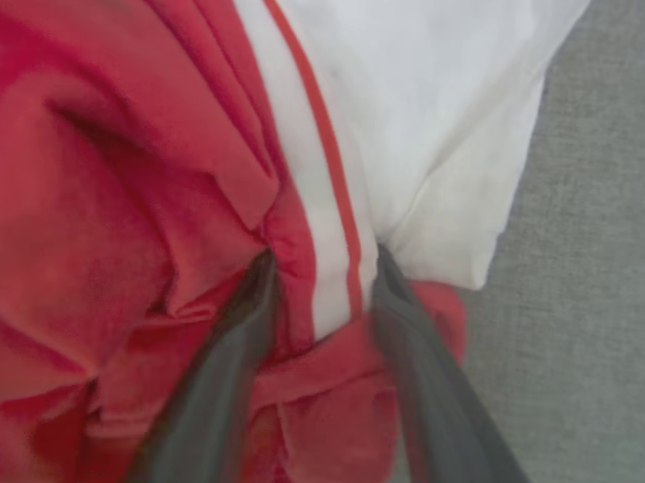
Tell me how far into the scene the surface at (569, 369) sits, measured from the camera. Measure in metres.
Depth: 0.085 metres.
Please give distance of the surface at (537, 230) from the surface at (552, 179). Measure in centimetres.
Estimated: 1.4 centimetres.
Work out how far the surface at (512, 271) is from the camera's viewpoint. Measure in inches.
Looks like 3.4 inches.
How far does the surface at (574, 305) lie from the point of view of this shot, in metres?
Maybe 0.084 metres.
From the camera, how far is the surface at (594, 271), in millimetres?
The camera is 83 millimetres from the surface at (594, 271).
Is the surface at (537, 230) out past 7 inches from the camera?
No.
